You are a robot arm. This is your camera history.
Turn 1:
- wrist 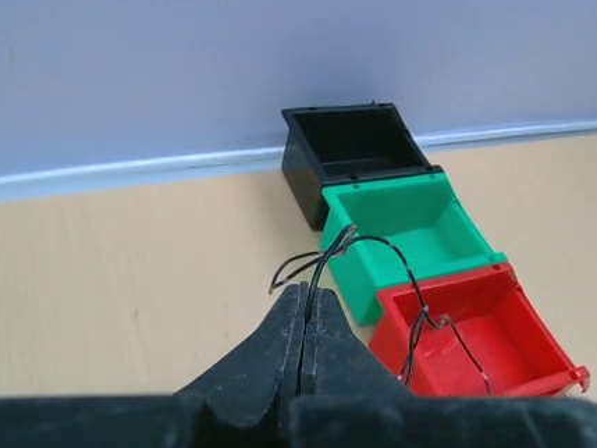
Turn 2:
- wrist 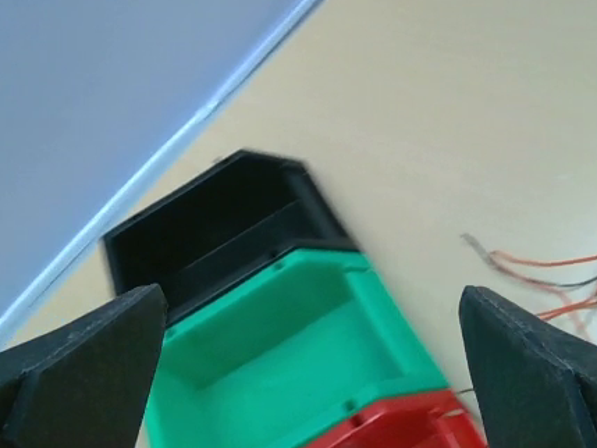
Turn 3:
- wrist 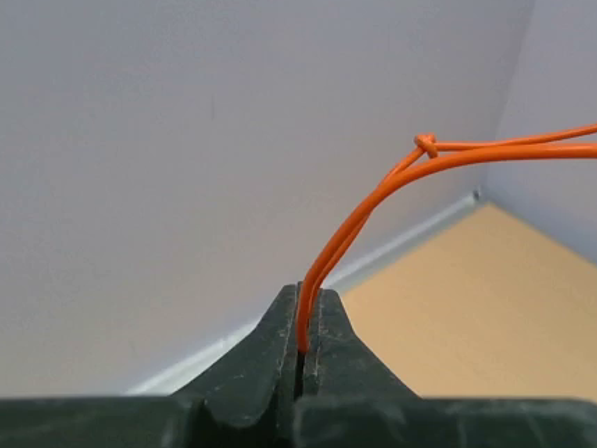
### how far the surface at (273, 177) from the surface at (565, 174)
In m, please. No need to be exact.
0.51 meters

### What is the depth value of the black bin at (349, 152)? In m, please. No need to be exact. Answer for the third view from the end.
0.64 meters

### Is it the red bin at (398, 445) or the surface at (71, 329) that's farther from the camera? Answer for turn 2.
the red bin at (398, 445)

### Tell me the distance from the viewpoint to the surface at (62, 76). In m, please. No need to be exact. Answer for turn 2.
0.52 meters

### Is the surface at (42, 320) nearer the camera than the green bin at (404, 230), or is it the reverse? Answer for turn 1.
the surface at (42, 320)

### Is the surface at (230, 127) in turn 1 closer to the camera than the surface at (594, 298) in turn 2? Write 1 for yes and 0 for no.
0

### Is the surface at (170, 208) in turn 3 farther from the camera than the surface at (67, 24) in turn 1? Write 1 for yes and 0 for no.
1

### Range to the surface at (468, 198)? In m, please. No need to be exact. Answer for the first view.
0.67 meters

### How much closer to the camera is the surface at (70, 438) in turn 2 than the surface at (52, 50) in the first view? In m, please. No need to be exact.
0.38 meters

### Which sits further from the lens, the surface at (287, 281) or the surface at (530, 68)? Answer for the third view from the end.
the surface at (530, 68)

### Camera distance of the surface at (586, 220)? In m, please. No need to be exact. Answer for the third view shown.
0.85 meters

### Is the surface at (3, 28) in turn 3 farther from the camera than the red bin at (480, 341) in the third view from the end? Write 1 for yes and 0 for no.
0

